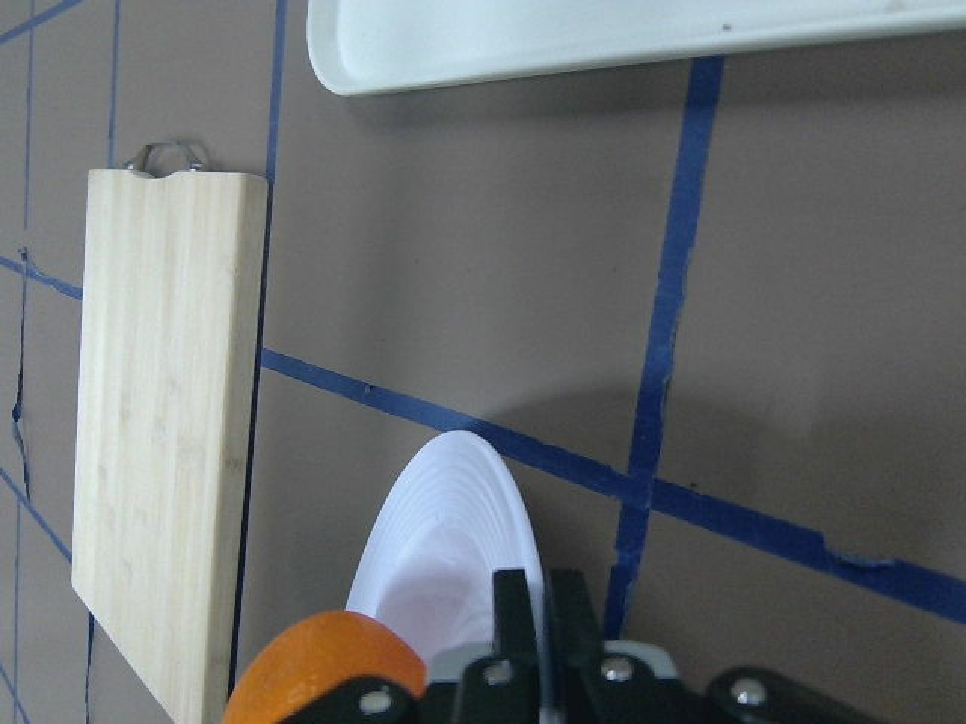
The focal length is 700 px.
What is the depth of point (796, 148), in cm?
18.0
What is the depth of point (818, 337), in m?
0.177
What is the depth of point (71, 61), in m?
0.582
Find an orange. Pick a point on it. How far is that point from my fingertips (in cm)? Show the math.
Where the fingertips would meet: at (539, 619), depth ≈ 16.0 cm
Orange: at (334, 647), depth ≈ 21.1 cm
Forward = object depth - fingertip depth = 21.1 - 16.0 = 5.1 cm
Right of the fingertips ≈ -5.8 cm
Down from the fingertips ≈ 2.8 cm
Distance = √(forward² + right² + down²) = √(5.1² + (-5.8)² + 2.8²) = 8.2 cm
